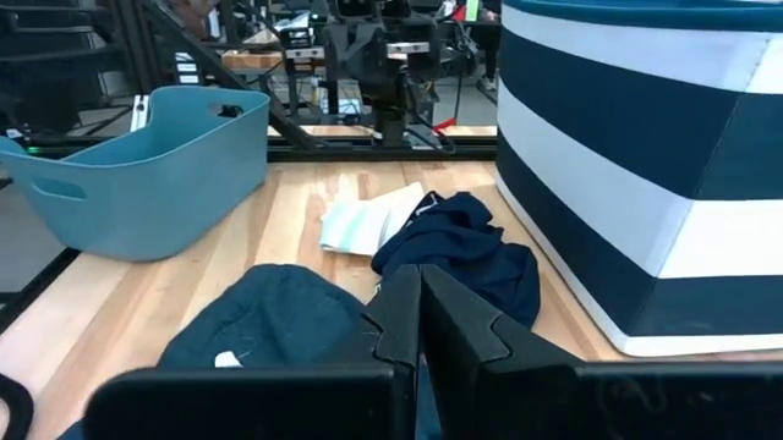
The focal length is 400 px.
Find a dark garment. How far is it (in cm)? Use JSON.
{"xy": [449, 238], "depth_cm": 34.6}
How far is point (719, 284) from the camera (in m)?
0.281
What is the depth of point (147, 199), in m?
0.363
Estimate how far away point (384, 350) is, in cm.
6.3
